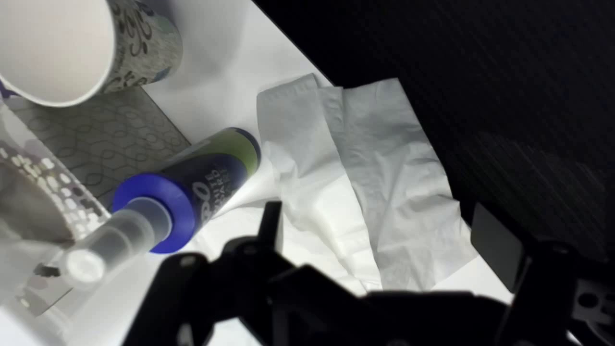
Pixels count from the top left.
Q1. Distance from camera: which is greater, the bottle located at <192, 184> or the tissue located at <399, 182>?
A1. the tissue

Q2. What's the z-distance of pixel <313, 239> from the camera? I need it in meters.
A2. 0.342 meters

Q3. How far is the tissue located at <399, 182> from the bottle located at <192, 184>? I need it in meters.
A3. 0.163 meters

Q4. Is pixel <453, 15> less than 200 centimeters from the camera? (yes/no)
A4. yes

